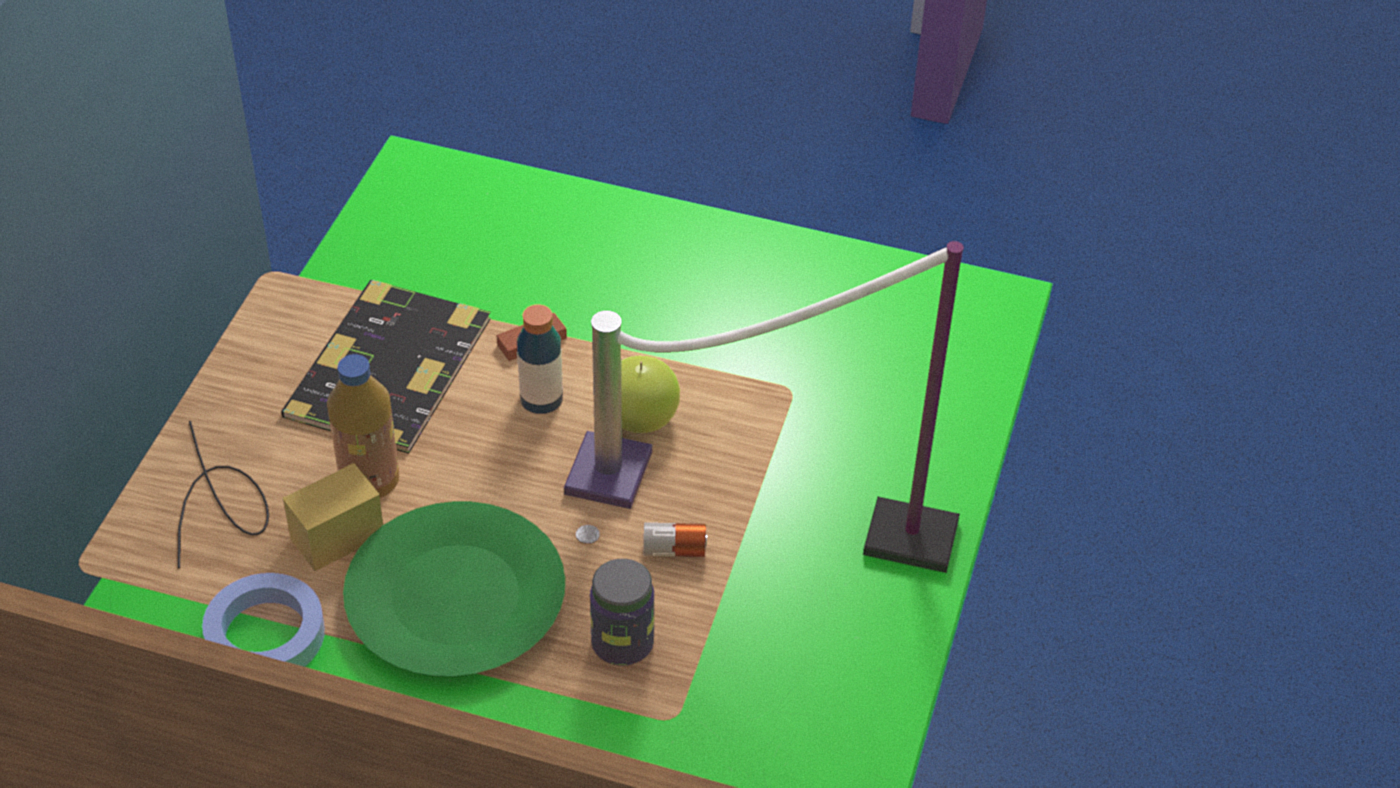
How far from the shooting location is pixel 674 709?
191.8cm

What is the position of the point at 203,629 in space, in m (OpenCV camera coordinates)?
(-0.466, 0.221, 1.940)

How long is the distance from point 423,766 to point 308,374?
2.914 ft

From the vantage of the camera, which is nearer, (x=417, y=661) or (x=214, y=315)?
(x=417, y=661)

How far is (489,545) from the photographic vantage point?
204.0 centimetres

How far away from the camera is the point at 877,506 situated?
6.805 ft

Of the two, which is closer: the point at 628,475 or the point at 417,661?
the point at 417,661

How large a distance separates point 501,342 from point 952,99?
1921 mm

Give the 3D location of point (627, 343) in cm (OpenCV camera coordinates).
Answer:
(-6.9, -4.8, 196.3)

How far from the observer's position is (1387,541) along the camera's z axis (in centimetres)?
327.7

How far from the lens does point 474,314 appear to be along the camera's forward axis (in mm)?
2256

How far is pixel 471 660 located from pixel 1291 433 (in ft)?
6.32

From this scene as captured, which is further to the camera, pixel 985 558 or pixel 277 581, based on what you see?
pixel 985 558

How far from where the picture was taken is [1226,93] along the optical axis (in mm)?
4055

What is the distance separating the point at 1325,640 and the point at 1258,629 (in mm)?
100

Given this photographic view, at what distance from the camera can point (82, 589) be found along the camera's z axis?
2.42m

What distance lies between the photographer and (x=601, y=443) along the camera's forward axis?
206.3 centimetres
